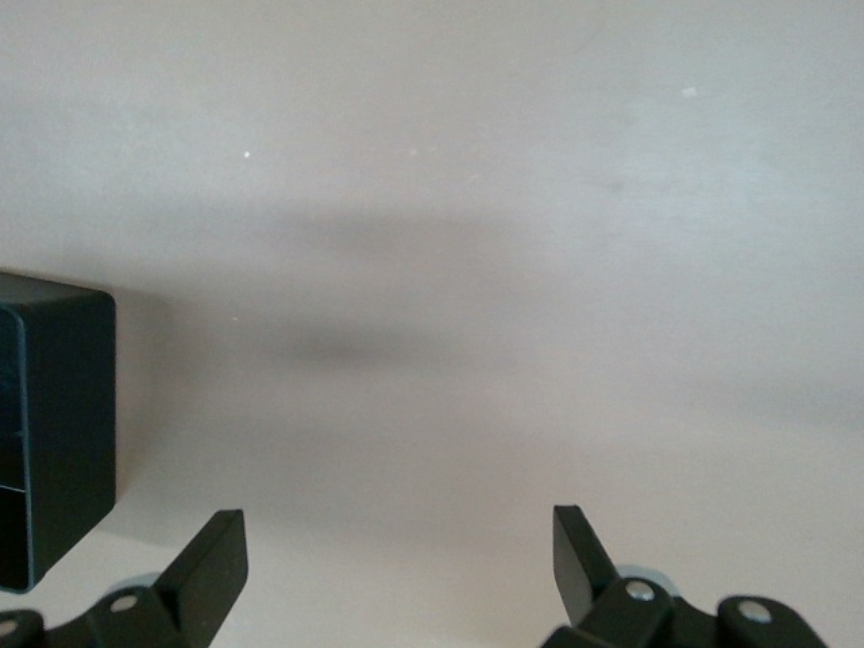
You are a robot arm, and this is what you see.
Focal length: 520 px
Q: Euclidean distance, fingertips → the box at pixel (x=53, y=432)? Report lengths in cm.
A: 37.2 cm
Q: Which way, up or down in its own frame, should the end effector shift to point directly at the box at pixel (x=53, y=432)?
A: down
